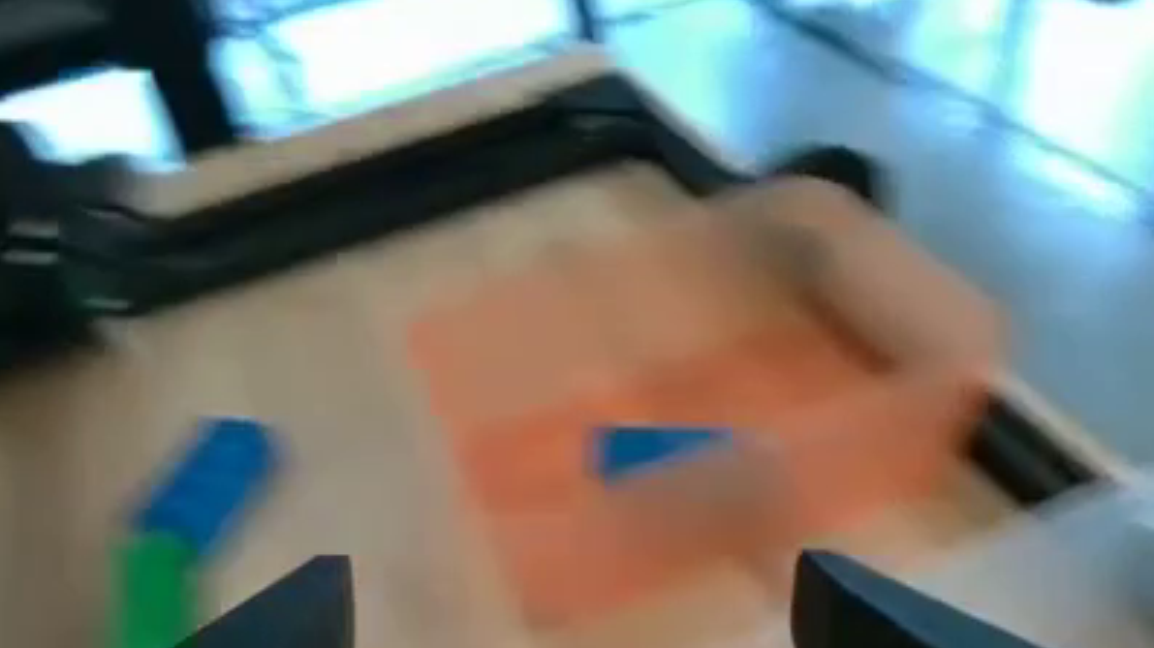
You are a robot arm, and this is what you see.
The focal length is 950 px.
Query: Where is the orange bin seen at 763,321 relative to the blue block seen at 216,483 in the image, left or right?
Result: right
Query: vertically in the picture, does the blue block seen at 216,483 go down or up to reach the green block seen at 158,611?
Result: down
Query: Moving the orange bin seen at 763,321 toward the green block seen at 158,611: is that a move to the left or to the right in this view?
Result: left
